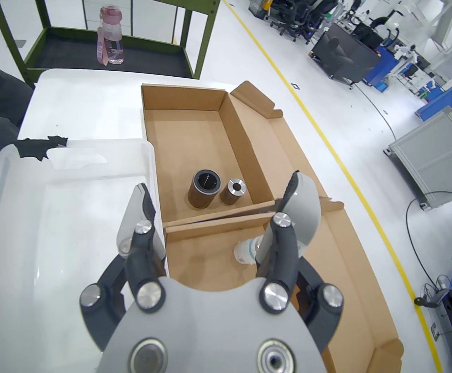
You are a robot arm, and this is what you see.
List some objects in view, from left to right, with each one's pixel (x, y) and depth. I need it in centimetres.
green metal cart: [55, 47]; 67.1 cm
pink water bottle: [110, 48]; 69.3 cm
black metal cylinder: [206, 183]; 31.7 cm
silver metal cylinder: [235, 188]; 34.3 cm
brown cardboard box: [241, 132]; 40.6 cm
black office chair: [291, 14]; 300.9 cm
black office chair: [314, 18]; 295.0 cm

